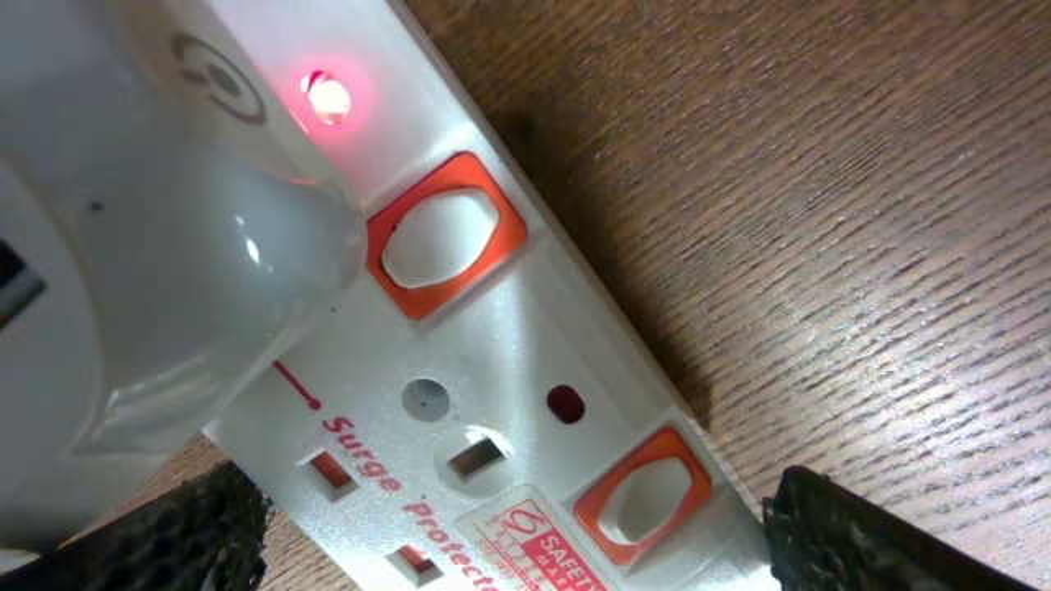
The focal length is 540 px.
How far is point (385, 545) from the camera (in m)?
0.092
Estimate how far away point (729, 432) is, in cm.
11.0
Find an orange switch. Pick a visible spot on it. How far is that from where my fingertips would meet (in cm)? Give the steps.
Where the fingertips would meet: at (519, 489), depth ≈ 9.5 cm
Orange switch: at (647, 494), depth ≈ 8.7 cm
Forward = object depth − fingertip depth = 8.7 − 9.5 = -0.8 cm
Right of the fingertips ≈ 2.1 cm
Down from the fingertips ≈ -0.2 cm
Distance = √(forward² + right² + down²) = √((-0.8)² + 2.1² + (-0.2)²) = 2.3 cm
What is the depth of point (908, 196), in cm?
9.3
